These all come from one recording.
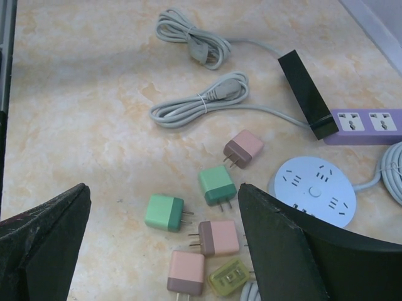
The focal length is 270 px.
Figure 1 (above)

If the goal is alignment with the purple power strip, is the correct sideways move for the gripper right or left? Right
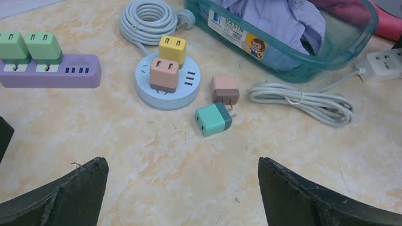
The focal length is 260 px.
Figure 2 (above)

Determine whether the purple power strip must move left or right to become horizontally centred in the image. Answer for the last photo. Right
